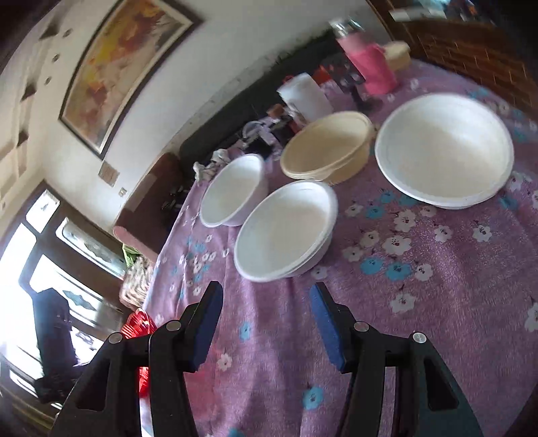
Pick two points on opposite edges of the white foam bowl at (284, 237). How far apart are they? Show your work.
Real size ≈ 12.6 cm
Edge pixels: (252, 281), (324, 183)
Apparent size = √((324 - 252)² + (281 - 183)²) = 122 px
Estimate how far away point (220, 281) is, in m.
0.313
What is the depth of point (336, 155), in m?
0.300
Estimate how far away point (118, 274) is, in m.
2.665
